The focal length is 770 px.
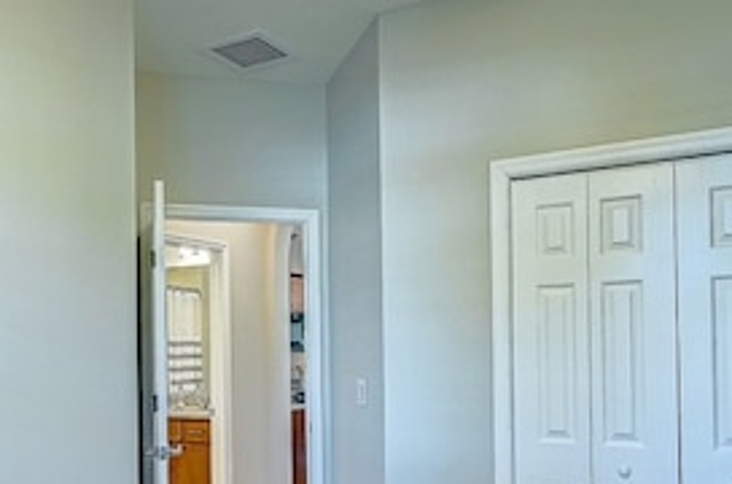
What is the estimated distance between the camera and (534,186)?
2934 millimetres

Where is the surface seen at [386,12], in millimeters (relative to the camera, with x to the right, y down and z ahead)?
(73, -921, 3278)

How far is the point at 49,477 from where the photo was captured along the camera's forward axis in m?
2.46

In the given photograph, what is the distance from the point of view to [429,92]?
3.18 meters

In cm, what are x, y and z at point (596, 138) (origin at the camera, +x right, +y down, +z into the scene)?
(81, -35, 284)

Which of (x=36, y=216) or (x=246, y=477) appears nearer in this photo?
(x=36, y=216)

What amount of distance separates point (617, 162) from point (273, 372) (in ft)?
11.0

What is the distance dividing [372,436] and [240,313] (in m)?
2.22

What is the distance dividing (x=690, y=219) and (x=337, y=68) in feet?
5.97

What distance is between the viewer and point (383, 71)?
3278mm

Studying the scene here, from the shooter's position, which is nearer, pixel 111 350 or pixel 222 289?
pixel 111 350

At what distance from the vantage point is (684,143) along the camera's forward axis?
2673mm

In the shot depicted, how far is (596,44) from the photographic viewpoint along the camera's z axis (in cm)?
288

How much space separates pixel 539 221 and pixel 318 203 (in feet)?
4.06

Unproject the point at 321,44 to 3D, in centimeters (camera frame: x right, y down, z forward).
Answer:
(-21, -86, 354)

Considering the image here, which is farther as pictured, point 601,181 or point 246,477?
point 246,477

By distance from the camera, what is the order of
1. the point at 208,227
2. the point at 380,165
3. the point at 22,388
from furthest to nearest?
the point at 208,227
the point at 380,165
the point at 22,388

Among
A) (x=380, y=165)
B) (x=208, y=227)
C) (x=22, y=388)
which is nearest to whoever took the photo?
(x=22, y=388)

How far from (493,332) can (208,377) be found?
119 inches

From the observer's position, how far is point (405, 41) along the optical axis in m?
3.25

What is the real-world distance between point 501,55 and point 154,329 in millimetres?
1763

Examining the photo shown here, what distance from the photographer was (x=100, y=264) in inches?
109

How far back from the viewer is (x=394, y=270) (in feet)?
10.4
